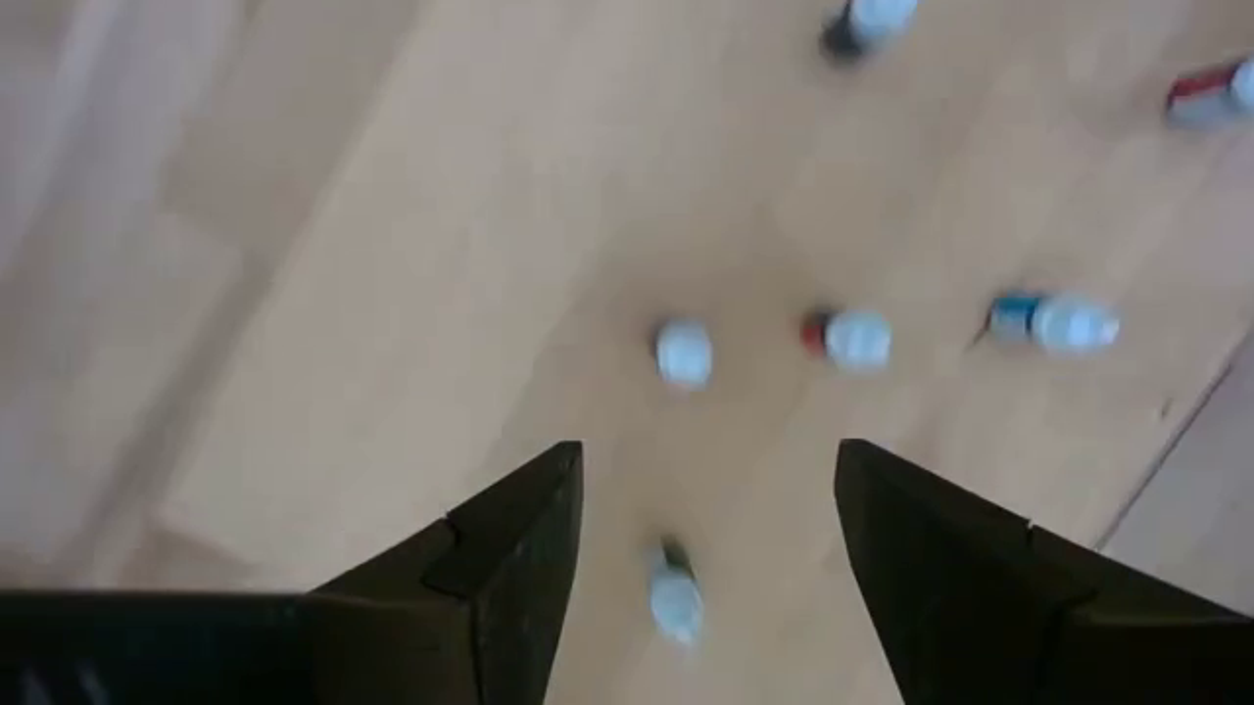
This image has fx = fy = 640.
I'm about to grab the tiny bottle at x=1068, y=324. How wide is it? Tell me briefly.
Just about 1.9 centimetres.
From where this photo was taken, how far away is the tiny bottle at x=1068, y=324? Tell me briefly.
Roughly 21.4 centimetres.
